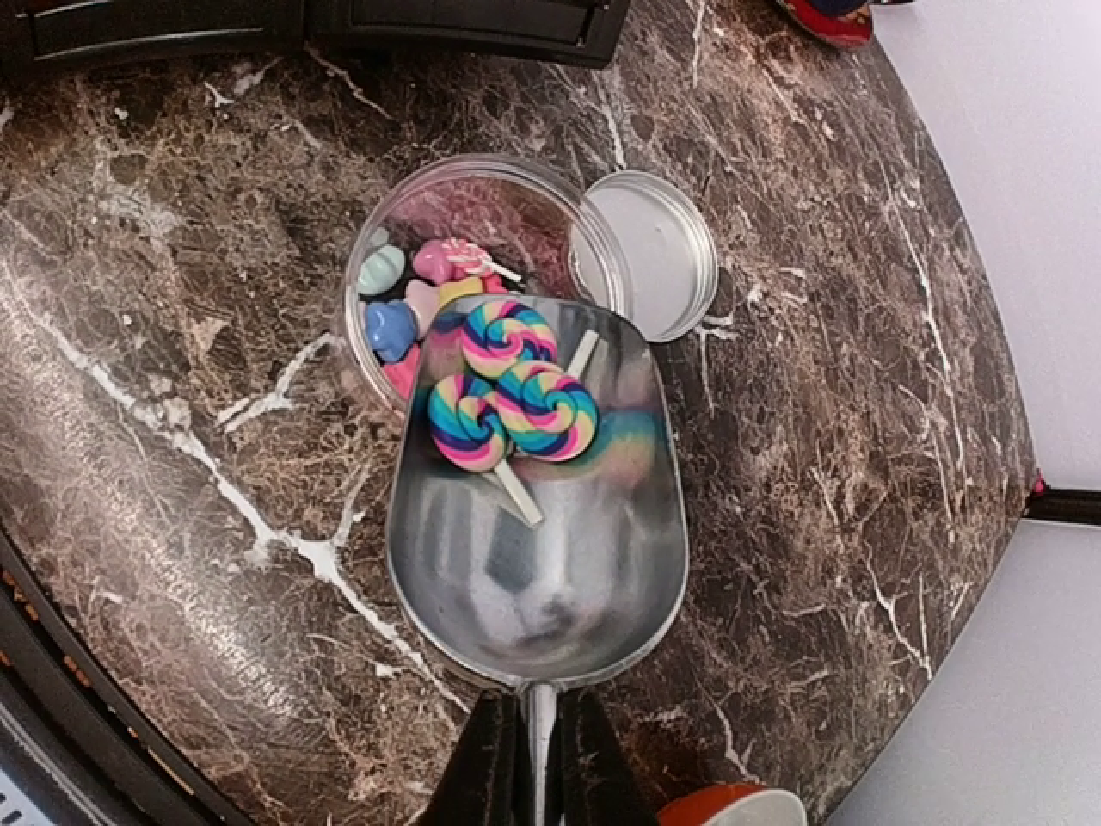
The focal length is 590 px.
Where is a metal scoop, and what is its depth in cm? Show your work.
Position in the image: (547, 610)
Endpoints: (387, 560), (687, 560)
Apparent span = 687 − 387 = 300 px
True span ≈ 5.8 cm
Distance = focal length × true span ÷ apparent span = 590 × 5.8 ÷ 300 = 11.4 cm
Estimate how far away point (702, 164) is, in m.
0.308
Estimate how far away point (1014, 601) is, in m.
0.477
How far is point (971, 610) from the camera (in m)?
0.435
